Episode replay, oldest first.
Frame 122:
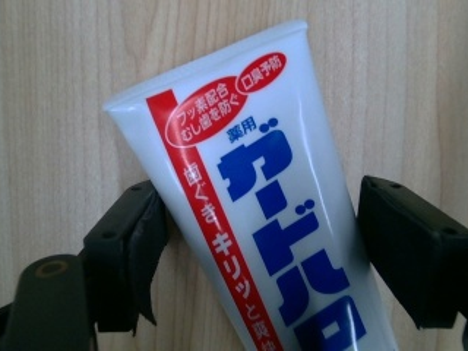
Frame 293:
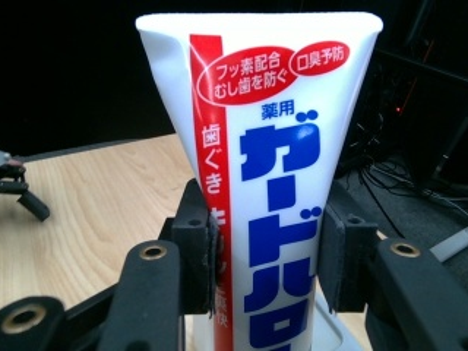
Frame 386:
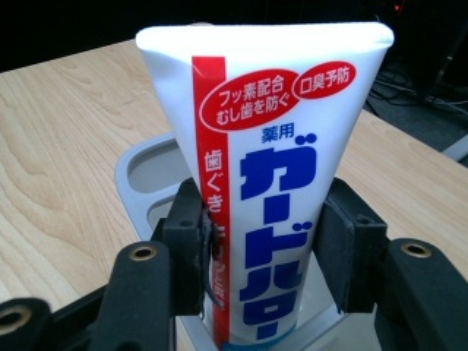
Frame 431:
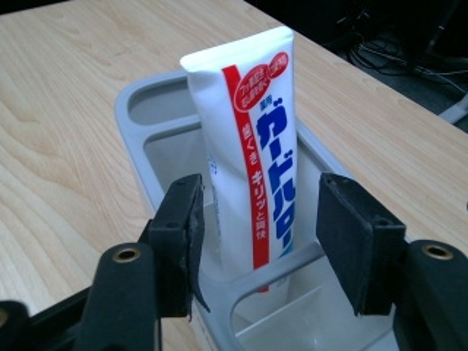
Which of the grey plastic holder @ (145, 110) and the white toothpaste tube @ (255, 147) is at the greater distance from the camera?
the grey plastic holder
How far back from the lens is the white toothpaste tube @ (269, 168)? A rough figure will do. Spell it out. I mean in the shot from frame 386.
eight centimetres
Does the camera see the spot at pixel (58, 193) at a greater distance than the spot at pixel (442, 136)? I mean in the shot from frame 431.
no
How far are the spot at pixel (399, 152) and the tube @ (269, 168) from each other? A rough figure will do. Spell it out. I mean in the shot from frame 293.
two hundred forty-five centimetres
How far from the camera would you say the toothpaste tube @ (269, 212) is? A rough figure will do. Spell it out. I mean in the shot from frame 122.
eight centimetres
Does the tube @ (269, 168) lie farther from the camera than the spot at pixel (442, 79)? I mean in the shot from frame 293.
no
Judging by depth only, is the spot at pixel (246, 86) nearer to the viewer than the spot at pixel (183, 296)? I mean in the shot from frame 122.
yes
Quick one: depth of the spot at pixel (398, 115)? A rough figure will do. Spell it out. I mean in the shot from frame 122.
eleven centimetres
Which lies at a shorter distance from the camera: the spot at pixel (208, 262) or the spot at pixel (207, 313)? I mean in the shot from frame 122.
the spot at pixel (208, 262)
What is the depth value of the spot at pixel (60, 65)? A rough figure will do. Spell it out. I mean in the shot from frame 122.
ten centimetres
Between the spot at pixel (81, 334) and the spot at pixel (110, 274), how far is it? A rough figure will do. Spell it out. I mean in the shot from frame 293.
thirty-two centimetres
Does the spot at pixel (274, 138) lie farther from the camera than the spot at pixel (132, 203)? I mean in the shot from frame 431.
no
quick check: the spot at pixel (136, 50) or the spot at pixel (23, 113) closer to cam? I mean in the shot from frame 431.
the spot at pixel (23, 113)
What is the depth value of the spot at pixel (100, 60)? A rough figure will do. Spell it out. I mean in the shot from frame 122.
ten centimetres
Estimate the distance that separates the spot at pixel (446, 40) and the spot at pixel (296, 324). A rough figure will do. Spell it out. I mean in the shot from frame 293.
one hundred ninety-seven centimetres
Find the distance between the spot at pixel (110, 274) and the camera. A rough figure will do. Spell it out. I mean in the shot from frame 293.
thirty-six centimetres
